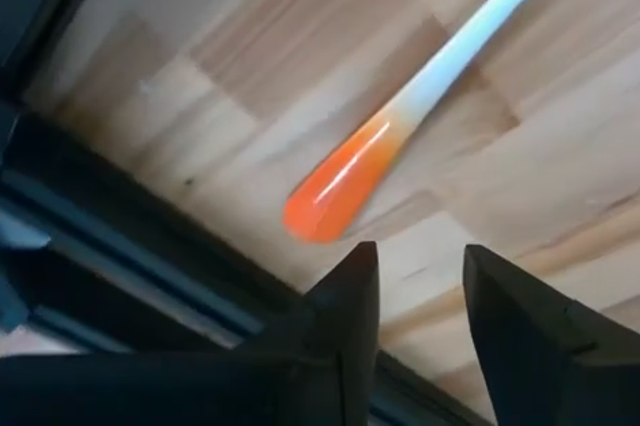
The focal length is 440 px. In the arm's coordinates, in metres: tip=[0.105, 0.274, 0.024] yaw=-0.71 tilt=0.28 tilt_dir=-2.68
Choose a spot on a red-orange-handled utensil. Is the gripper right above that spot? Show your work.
Red-orange-handled utensil: pixel (328, 199)
Spot straight below the gripper: (427, 189)
Error right in the picture ≈ -0.029 m
Error up in the picture ≈ -0.003 m
Picture right, in the arm's axes = (cos(yaw), sin(yaw)) = (cos(-0.71), sin(-0.71)) = (0.758, -0.652)
Picture up, in the arm's axes = (-sin(yaw), cos(yaw)) = (0.652, 0.758)
Move = error right × picture right + error up × picture up = -0.029 × (0.758, -0.652) + (-0.003) × (0.652, 0.758) = (-0.024, 0.017) m
New position = tip + move = (0.105, 0.274) + (-0.024, 0.017) = (0.081, 0.291) m
Distance to move = √((-0.024)² + 0.017²) = 0.029 m
Lined up (within 0.02 m)? 0.029 ≥ 0.02, so no
